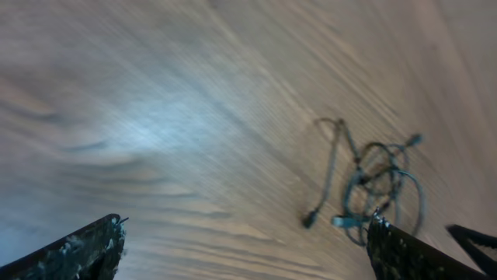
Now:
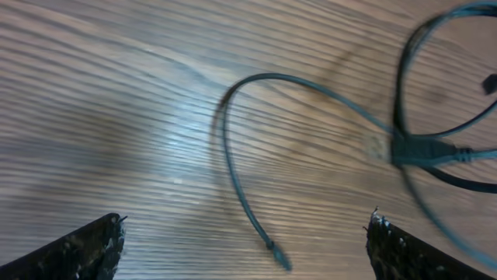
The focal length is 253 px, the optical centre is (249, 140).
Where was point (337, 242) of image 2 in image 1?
[345, 245]
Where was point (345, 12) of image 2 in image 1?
[386, 123]
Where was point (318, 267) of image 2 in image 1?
[333, 256]
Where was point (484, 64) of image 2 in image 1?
[441, 178]
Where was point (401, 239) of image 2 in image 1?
on the gripper
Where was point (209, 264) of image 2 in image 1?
[293, 227]
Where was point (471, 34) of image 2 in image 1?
[439, 158]
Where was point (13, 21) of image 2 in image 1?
[271, 79]
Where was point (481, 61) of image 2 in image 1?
[440, 175]
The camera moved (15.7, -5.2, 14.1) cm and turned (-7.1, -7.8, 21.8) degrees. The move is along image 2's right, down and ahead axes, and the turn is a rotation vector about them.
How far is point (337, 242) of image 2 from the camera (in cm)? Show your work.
Match in image 1: (345, 245)
Lens distortion: small
Without the rotation = (345, 245) rotated by (7.1, 7.8, -21.8) degrees = (410, 166)
Parallax in y = 166 - 242 = -76 px
Pixels from centre = 166 - 140 = 26 px
Depth = (focal length · move down - pixels from centre · move ahead) / parallax = (253 · (-5.2) - 26 · 14.1) / (-76) = (-1315.6 - 366.6) / (-76) = -1682.2 / (-76) = 22.1 cm
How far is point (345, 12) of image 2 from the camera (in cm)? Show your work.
Match in image 1: (386, 123)
Lens distortion: small
Without the rotation = (386, 123) rotated by (7.1, 7.8, -21.8) degrees = (414, 26)
Parallax in x = 414 - 345 = 69 px
Pixels from centre = 414 - 249 = 165 px
Depth = (focal length · move right - pixels from centre · move ahead) / parallax = (253 · 15.7 - 165 · 14.1) / 69 = (3972.1 - 2326.5) / 69 = 1645.6 / 69 = 23.8 cm
